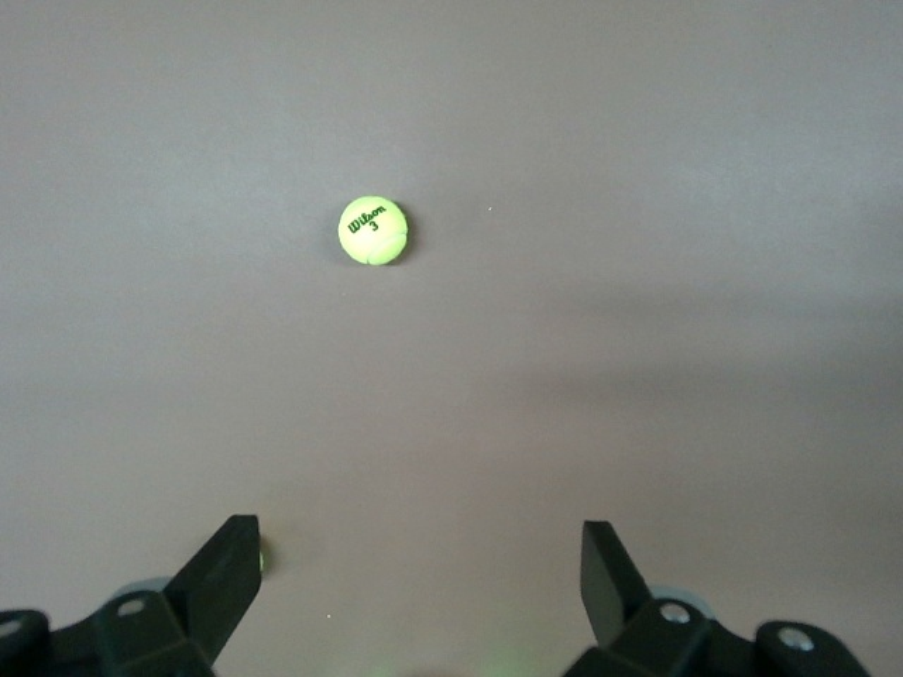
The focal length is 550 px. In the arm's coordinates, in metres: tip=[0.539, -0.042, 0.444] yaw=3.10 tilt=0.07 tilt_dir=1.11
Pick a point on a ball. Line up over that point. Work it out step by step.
Ball: at (374, 230)
Spot straight below the gripper: (458, 339)
Error right in the picture: about -0.078 m
Error up in the picture: about 0.118 m
Picture right, in the arm's axes = (cos(yaw), sin(yaw)) = (cos(3.10), sin(3.10)) = (-0.999, 0.042)
Picture up, in the arm's axes = (-sin(yaw), cos(yaw)) = (-0.042, -0.999)
Move = error right * picture right + error up * picture up = -0.078 * (-0.999, 0.042) + 0.118 * (-0.042, -0.999) = (0.073, -0.121) m
New position = tip + move = (0.539, -0.042) + (0.073, -0.121) = (0.612, -0.163) m
Length of the move = sqrt(0.073^2 + (-0.121)^2) = 0.141 m
Already lined up (within 0.02 m)? 0.141 >= 0.02, so no
